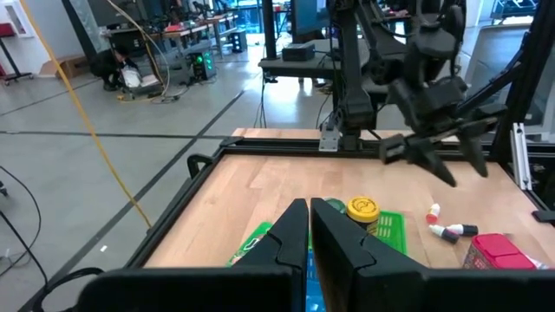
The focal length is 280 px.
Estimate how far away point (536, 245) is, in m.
0.466
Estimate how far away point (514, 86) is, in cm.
59.9
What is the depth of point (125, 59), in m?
4.479
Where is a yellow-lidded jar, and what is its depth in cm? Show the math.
Location: (362, 209)
Edges: (350, 200), (377, 222)
Size in pixels = √((377 − 350)² + (222 − 200)²) = 35 px
True size ≈ 5.1 cm
Depth = focal length × true size ÷ size in pixels = 280 × 5.1 ÷ 35 = 40.8 cm
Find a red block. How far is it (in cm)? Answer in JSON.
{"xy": [494, 254], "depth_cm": 36.6}
